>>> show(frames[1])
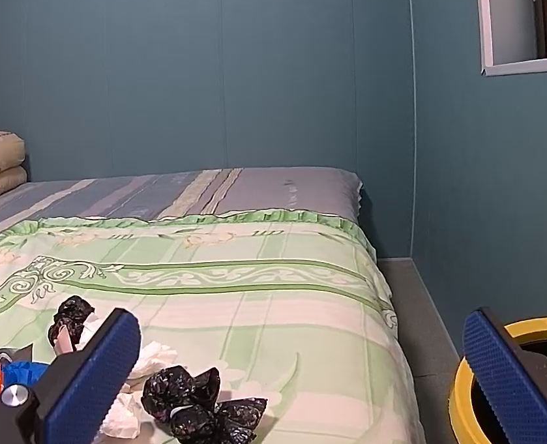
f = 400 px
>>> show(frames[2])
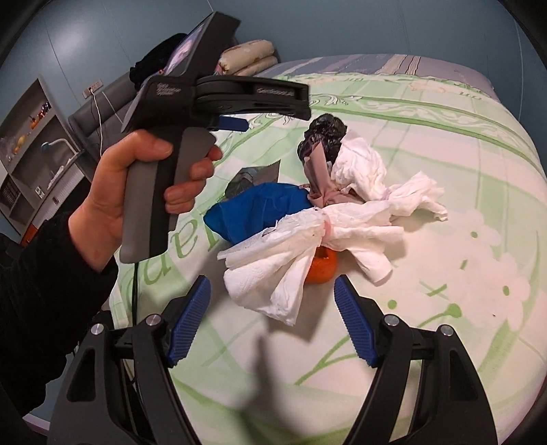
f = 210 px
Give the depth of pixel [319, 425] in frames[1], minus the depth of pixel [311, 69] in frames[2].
-62.6cm

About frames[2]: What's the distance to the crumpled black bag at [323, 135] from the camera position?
approx. 25.4cm

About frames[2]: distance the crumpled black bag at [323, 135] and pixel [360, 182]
approx. 10.8cm

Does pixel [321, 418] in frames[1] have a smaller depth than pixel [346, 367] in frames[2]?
no

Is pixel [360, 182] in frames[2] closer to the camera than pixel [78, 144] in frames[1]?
yes

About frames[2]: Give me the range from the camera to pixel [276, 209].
approx. 19.6cm

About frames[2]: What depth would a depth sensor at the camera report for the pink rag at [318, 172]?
approx. 20.1cm

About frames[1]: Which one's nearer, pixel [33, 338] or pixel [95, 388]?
pixel [95, 388]

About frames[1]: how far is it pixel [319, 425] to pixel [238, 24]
approx. 169.3cm

